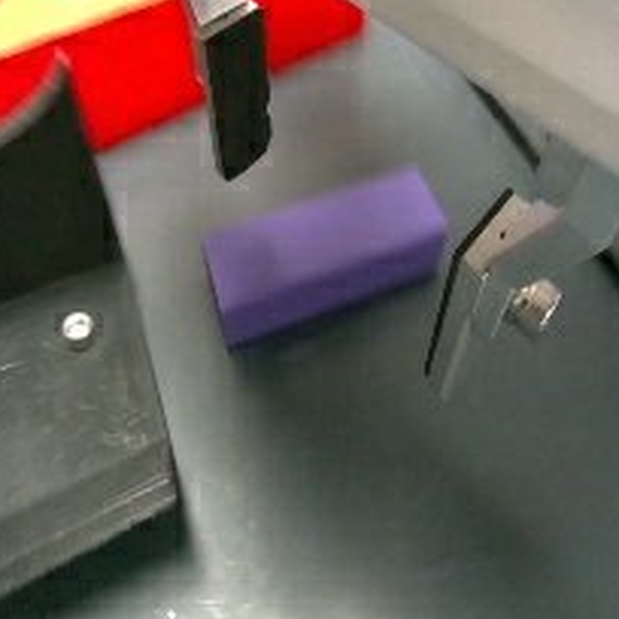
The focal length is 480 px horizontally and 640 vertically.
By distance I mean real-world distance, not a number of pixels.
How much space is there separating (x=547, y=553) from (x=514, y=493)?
0.02m

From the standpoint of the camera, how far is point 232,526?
16.1 centimetres

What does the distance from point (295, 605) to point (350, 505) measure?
3.2cm

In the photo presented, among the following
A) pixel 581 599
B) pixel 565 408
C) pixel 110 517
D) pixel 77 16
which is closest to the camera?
pixel 110 517

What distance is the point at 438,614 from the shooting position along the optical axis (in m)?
0.15

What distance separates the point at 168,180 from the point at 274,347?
92mm

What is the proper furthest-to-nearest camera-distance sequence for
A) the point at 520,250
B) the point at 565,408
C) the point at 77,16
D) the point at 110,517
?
1. the point at 77,16
2. the point at 565,408
3. the point at 110,517
4. the point at 520,250

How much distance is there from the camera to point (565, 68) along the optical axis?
0.06m

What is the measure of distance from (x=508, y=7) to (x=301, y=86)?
225mm

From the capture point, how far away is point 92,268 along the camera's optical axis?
0.20m

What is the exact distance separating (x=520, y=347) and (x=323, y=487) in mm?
98

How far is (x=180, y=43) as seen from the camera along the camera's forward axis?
239mm

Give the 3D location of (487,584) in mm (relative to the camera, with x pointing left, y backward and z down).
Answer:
(-60, -156, 70)

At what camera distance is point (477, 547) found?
0.16 metres

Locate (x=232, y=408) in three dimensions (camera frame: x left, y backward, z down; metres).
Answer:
(0.030, -0.182, 0.029)

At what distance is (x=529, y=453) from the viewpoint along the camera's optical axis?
7.01 inches

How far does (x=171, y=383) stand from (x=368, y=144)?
0.14m

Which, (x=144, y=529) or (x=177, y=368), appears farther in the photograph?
(x=177, y=368)

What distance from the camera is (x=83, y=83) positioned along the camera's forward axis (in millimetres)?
222

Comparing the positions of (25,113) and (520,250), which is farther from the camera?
(25,113)

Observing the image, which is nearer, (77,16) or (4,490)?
(4,490)

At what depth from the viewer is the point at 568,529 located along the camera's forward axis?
0.17 metres

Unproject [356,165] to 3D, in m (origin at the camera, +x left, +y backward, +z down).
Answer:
(-0.025, -0.249, -0.056)
